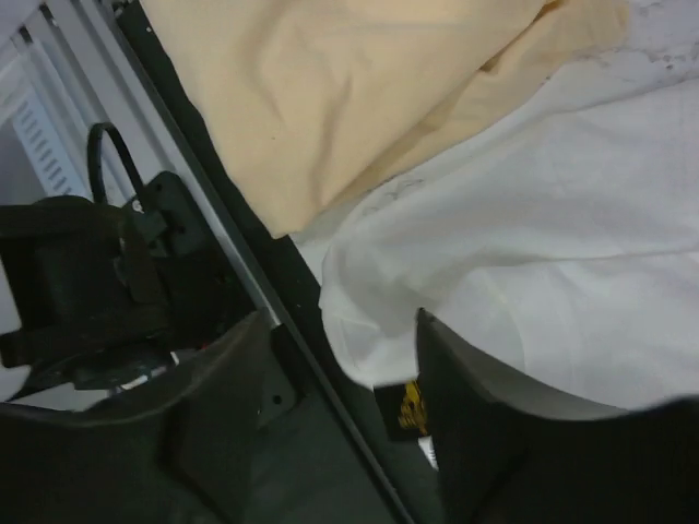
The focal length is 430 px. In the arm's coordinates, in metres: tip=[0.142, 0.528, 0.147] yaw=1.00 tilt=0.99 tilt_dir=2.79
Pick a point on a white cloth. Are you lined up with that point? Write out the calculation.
White cloth: pixel (552, 248)
Where the gripper would land if lowered vertically: (405, 313)
Offset right in the image ≈ 0.086 m
Offset up in the image ≈ 0.038 m
Image right, in the arm's axes = (cos(yaw), sin(yaw)) = (cos(1.00), sin(1.00)) = (0.540, 0.841)
Image up, in the arm's axes = (-sin(yaw), cos(yaw)) = (-0.841, 0.540)
Move = offset right · image right + offset up · image up = 0.086 · (0.540, 0.841) + 0.038 · (-0.841, 0.540) = (0.014, 0.093) m
New position = tip + move = (0.142, 0.528) + (0.014, 0.093) = (0.156, 0.621) m
Distance to move = √(0.014² + 0.093²) = 0.094 m
Lined up (within 0.02 m)? 0.094 ≥ 0.02, so no
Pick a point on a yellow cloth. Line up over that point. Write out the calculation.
Yellow cloth: pixel (323, 97)
Where the gripper would land if lowered vertically: (405, 313)
Offset right in the image ≈ -0.037 m
Offset up in the image ≈ 0.124 m
Image right, in the arm's axes = (cos(yaw), sin(yaw)) = (cos(1.00), sin(1.00)) = (0.540, 0.841)
Image up, in the arm's axes = (-sin(yaw), cos(yaw)) = (-0.841, 0.540)
Move = offset right · image right + offset up · image up = -0.037 · (0.540, 0.841) + 0.124 · (-0.841, 0.540) = (-0.124, 0.036) m
New position = tip + move = (0.142, 0.528) + (-0.124, 0.036) = (0.018, 0.564) m
Distance to move = √((-0.124)² + 0.036²) = 0.129 m
Lined up already (within 0.02 m)? 0.129 ≥ 0.02, so no
